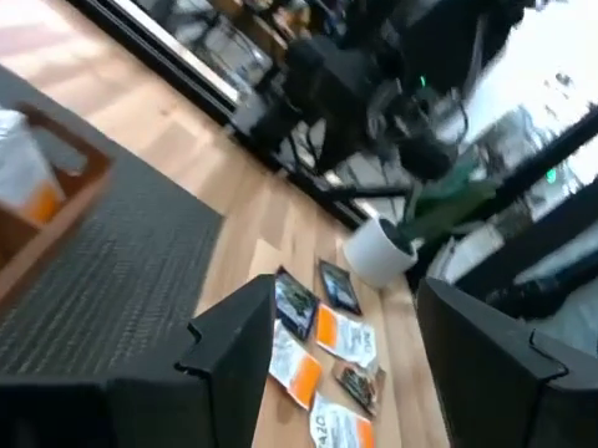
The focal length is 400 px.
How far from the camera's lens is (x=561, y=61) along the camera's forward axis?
4.151 metres

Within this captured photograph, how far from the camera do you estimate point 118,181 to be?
0.393 metres

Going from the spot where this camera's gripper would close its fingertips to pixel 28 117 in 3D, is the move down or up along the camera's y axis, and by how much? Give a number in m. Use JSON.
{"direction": "up", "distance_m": 0.094}

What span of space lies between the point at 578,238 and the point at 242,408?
9.033ft

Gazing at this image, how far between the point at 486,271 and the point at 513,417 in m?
2.586

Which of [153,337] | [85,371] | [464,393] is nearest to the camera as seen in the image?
[464,393]

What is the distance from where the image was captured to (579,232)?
88.47 inches

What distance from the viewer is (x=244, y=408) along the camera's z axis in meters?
0.075

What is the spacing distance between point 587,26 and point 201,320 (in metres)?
5.294

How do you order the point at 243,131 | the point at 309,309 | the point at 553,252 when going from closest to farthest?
the point at 309,309 < the point at 243,131 < the point at 553,252

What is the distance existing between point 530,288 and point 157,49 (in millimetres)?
823

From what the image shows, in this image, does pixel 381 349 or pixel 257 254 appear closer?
pixel 257 254

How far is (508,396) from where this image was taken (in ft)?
0.214

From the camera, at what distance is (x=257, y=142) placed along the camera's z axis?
64.5 cm

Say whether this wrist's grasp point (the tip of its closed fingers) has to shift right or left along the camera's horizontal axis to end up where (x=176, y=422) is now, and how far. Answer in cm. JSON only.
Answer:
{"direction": "left", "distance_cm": 3.0}

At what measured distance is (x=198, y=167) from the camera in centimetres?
50.8

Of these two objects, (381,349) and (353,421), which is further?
(381,349)

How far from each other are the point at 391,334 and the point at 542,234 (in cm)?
218.4

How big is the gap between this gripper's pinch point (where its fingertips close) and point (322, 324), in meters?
0.360

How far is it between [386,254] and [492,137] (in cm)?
473.4

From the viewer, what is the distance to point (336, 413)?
375 millimetres

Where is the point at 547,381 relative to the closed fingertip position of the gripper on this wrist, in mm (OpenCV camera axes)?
(20, 3, -52)

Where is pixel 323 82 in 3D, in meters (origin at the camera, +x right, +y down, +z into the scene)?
(0.020, -0.114, 0.325)

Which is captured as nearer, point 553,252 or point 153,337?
point 153,337

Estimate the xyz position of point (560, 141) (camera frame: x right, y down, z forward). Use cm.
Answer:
(41.5, -13.2, 61.8)

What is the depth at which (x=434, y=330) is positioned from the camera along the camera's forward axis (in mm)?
93

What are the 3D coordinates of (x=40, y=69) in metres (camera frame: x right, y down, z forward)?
(-0.264, -0.158, 0.424)
